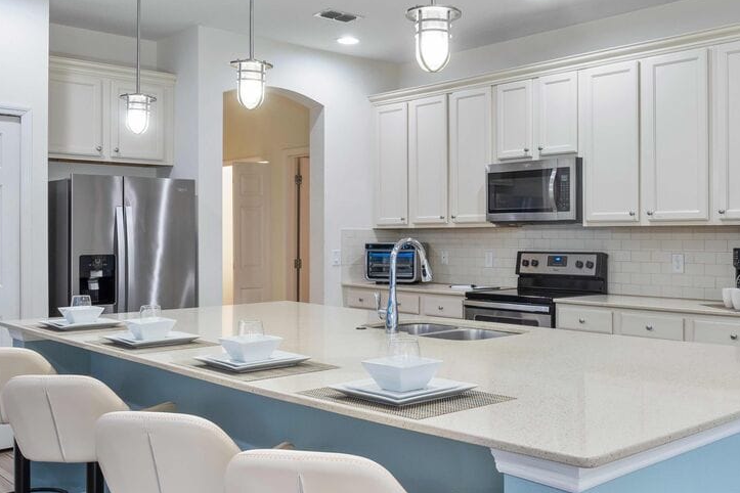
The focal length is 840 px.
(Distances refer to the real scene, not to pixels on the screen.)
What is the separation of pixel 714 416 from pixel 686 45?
3.39 metres

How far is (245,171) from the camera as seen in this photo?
9047 mm

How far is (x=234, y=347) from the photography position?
246 centimetres

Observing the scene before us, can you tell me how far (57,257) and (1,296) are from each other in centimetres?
39

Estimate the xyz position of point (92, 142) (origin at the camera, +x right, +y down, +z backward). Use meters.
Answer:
(-1.82, -0.69, -5.67)

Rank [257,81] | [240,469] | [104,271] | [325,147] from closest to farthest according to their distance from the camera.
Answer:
[240,469] < [257,81] < [104,271] < [325,147]

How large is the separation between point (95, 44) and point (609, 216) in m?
3.73

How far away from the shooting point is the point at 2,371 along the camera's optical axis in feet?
10.5

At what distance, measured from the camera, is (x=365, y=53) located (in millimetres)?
6548

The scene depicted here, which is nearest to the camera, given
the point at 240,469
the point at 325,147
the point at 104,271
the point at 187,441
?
the point at 240,469

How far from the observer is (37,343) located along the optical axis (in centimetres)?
394

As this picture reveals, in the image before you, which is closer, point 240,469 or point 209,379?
point 240,469

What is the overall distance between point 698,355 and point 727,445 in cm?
69

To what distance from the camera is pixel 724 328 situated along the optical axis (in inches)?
163

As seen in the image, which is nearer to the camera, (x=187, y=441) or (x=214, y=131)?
(x=187, y=441)

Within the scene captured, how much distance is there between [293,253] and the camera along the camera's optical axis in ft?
27.2

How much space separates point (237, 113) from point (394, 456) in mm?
7128

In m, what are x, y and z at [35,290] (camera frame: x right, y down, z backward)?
(-1.95, 0.26, -5.06)

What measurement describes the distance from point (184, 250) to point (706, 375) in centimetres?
399

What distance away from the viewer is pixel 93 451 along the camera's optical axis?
2.66 metres

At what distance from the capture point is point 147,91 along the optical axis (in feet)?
19.3

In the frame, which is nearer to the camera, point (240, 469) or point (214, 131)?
point (240, 469)

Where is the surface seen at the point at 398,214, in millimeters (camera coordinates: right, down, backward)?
(231, -253, -6445)
